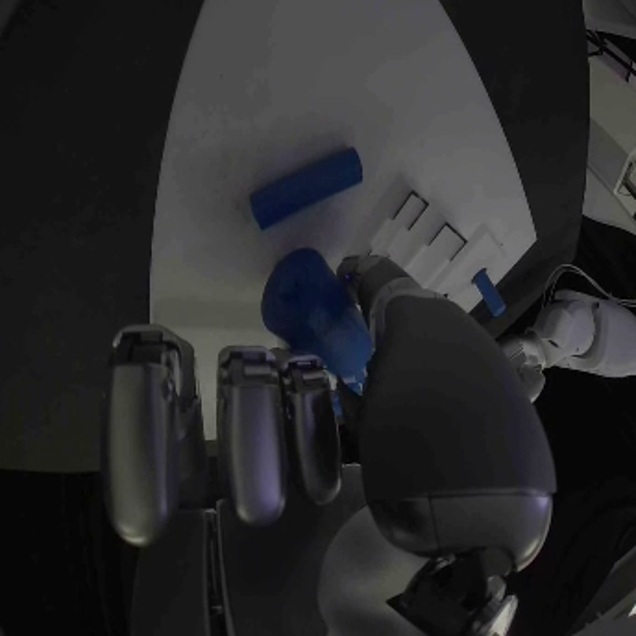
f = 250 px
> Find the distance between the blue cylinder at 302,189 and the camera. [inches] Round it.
Estimated at 4 inches.
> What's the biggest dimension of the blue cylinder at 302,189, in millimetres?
Somewhere around 52 millimetres.
